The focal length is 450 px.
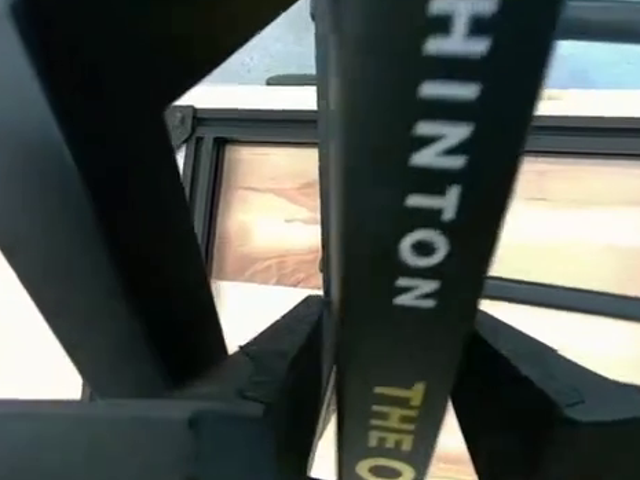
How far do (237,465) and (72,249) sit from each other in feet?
0.114

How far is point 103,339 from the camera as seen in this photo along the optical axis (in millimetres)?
70

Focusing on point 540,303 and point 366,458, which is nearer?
point 366,458

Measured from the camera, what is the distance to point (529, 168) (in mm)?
275

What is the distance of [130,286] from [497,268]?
0.251m

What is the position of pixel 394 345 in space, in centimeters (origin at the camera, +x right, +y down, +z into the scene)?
(1.0, 1.5, 6.2)

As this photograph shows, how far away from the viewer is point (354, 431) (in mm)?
76

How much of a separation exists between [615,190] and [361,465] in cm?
26.0

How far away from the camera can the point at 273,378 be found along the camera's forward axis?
67 mm

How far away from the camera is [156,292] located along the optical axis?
0.220 feet

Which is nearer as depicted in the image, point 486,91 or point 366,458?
point 486,91

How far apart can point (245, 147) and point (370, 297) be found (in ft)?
0.889

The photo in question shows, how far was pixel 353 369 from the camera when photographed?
0.066 metres

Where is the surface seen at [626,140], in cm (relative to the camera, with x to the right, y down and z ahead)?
(18.4, -5.9, 26.0)

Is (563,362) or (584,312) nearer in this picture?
(563,362)

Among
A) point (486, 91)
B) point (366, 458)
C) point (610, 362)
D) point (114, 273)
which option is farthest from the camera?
point (610, 362)

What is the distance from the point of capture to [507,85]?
3.9 centimetres

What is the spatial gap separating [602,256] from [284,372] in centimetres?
26.1

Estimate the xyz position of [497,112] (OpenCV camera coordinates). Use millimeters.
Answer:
(16, -12, 41)

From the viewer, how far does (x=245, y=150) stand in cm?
31.1

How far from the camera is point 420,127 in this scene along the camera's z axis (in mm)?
43

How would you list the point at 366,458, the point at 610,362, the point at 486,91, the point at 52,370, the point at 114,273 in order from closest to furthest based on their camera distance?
the point at 486,91 < the point at 114,273 < the point at 366,458 < the point at 610,362 < the point at 52,370

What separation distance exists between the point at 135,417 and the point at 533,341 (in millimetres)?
67
